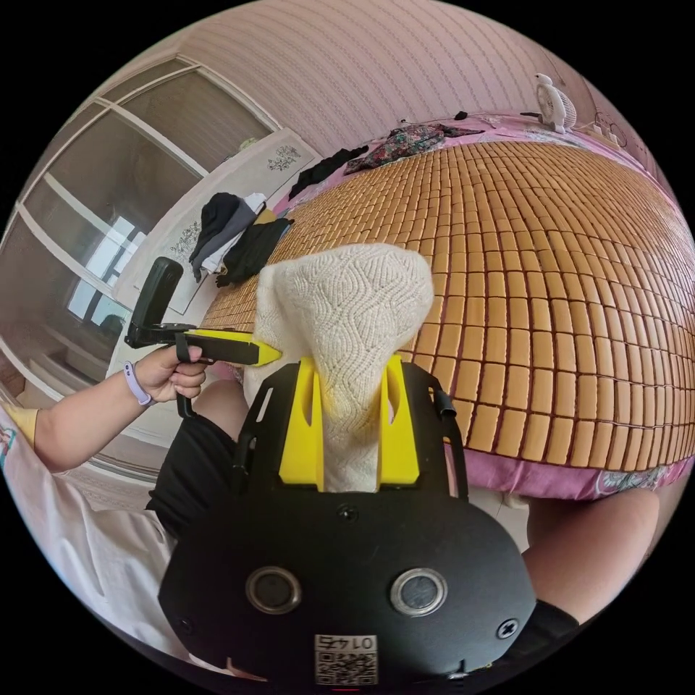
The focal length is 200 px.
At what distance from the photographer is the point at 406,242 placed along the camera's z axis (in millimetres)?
298

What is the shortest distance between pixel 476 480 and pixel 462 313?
6.73 inches

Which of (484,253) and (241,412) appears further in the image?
(241,412)

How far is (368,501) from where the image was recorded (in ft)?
0.15

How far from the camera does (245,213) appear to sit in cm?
56.4

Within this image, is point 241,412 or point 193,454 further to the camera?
point 241,412

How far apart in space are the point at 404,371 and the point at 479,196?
1.311 feet

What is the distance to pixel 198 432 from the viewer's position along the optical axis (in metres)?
0.28

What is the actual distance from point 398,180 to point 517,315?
1.696 feet

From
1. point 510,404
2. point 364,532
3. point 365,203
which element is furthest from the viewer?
point 365,203

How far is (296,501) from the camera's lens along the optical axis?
0.05 meters

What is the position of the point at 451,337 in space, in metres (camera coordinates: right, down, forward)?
(0.107, -0.018, 0.195)

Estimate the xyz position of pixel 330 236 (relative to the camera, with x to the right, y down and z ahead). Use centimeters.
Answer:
(-4.4, -29.1, 45.3)

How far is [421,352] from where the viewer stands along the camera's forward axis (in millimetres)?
206

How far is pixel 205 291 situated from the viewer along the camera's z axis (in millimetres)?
903

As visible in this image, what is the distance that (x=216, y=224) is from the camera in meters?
0.56

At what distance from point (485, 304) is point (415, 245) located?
15.7 centimetres

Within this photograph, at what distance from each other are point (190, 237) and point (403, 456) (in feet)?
4.35

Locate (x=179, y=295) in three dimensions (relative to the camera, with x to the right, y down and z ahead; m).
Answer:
(-0.865, -0.300, 0.806)

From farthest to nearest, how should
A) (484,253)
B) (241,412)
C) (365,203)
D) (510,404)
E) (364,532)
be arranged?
1. (365,203)
2. (241,412)
3. (484,253)
4. (510,404)
5. (364,532)

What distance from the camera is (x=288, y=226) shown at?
27.58 inches

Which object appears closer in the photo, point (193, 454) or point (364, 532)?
point (364, 532)

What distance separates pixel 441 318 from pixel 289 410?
192 millimetres
